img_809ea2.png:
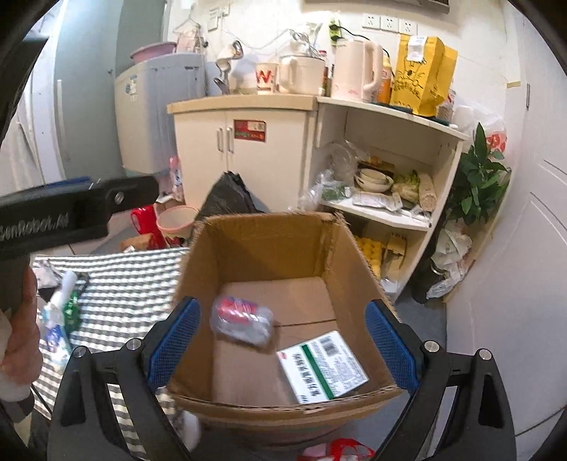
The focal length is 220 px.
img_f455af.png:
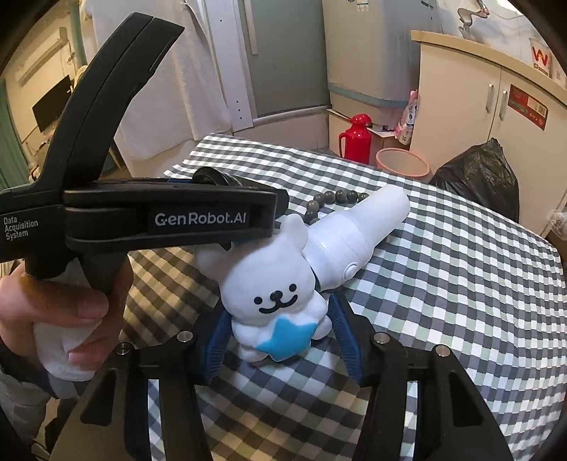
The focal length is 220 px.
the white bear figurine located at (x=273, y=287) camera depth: 0.09 meters.
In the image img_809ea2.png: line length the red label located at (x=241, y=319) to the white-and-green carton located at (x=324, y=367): 0.14 meters.
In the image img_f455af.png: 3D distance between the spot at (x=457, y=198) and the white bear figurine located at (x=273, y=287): 0.23 meters.
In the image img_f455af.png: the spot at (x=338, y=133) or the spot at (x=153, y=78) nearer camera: The spot at (x=153, y=78).
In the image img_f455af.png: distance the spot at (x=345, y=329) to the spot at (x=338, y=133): 1.28 meters.
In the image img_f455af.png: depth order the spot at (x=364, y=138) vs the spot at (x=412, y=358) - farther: The spot at (x=364, y=138).
